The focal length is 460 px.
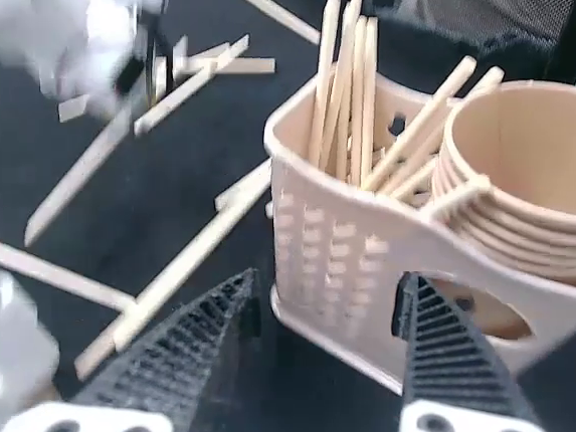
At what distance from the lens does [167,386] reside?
87mm

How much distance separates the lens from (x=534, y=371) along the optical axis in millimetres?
287

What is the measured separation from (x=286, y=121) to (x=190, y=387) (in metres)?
0.14

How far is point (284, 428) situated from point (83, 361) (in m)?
0.13

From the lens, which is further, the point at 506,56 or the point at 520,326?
the point at 506,56

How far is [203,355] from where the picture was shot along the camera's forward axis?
3.79 inches

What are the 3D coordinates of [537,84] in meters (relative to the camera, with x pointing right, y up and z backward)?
(0.097, 0.051, -0.177)

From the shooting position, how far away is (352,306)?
9.60 inches

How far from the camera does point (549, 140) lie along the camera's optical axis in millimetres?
188

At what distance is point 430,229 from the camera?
16.0 cm

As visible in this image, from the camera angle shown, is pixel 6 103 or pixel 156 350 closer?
pixel 156 350

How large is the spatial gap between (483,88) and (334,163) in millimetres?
84

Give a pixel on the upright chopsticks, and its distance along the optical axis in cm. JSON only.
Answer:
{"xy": [348, 76], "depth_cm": 21.4}

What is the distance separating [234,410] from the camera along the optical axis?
270 millimetres

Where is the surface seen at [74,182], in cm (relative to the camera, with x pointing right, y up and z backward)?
(-17.3, 2.7, -37.0)

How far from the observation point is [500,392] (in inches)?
3.40

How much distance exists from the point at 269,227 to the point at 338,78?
0.507 feet

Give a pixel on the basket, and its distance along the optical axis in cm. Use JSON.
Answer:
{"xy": [344, 238], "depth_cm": 20.0}

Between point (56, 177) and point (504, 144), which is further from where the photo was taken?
point (56, 177)

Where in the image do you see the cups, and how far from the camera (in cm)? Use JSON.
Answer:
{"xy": [534, 167], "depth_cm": 19.8}
